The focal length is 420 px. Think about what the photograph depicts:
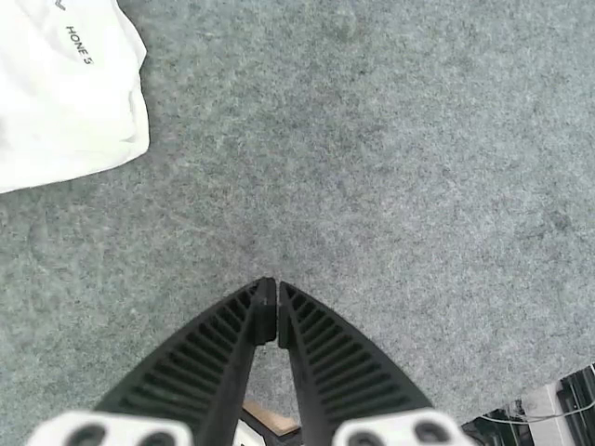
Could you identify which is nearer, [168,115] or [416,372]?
[168,115]

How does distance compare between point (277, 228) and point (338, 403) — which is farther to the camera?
point (277, 228)

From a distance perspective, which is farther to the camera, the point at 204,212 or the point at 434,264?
the point at 434,264

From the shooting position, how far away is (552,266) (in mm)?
289

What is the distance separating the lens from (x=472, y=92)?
0.278m

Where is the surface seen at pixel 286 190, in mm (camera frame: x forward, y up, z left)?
(250, 20, 12)

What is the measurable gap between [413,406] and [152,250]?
186 mm

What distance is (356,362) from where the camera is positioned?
3.76 inches

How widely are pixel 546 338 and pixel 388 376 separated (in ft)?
0.821

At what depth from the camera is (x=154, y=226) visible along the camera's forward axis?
0.766ft

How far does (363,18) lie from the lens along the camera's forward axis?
0.262 meters

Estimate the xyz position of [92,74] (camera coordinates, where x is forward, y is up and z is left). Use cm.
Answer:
(20.7, 7.3, 10.5)

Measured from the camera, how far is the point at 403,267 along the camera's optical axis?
0.873ft

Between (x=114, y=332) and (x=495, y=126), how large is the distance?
0.267 m

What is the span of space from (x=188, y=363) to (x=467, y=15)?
284mm

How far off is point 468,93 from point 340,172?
10.3cm

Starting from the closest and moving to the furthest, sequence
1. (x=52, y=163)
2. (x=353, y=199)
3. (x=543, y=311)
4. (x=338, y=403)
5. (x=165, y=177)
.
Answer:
(x=338, y=403) < (x=52, y=163) < (x=165, y=177) < (x=353, y=199) < (x=543, y=311)

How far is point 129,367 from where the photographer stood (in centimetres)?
23.0

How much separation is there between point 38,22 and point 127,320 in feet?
0.509

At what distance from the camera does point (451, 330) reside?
273 mm

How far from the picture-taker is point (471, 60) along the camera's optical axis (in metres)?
0.278

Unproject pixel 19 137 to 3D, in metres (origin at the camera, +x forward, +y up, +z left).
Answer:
(0.206, 0.043, 0.141)

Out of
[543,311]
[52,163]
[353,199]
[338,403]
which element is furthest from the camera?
[543,311]
